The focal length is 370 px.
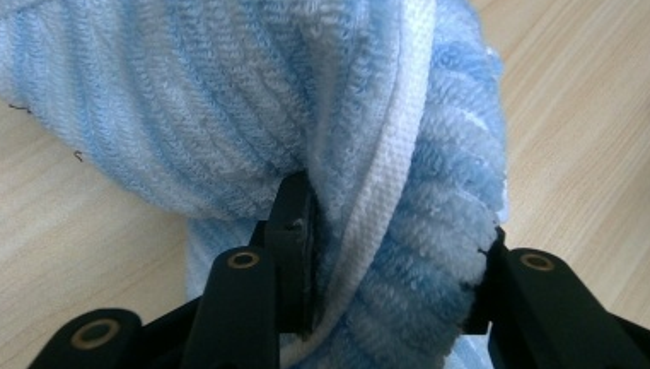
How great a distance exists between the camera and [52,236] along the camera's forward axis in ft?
0.411

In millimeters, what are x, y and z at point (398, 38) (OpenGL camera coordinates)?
(14, 27, -68)

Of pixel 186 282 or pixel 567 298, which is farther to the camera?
pixel 186 282

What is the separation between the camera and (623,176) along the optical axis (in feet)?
0.606

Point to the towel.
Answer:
(314, 101)

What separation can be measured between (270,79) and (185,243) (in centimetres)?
8.0

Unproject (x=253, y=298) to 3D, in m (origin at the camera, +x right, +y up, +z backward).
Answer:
(-0.012, -0.019, -0.061)

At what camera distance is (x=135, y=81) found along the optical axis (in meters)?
0.102

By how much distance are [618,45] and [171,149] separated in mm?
238

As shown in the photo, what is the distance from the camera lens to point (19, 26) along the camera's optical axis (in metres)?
0.088

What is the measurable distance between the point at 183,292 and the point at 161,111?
6.5cm

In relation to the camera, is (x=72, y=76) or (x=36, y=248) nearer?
(x=72, y=76)

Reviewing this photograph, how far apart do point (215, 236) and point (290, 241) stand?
0.045 meters

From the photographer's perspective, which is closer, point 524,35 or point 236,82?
point 236,82

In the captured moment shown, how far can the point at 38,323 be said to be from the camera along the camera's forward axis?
0.397 feet

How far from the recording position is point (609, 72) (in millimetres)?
194

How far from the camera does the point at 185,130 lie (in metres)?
0.102

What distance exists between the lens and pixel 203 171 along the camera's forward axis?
0.355 ft
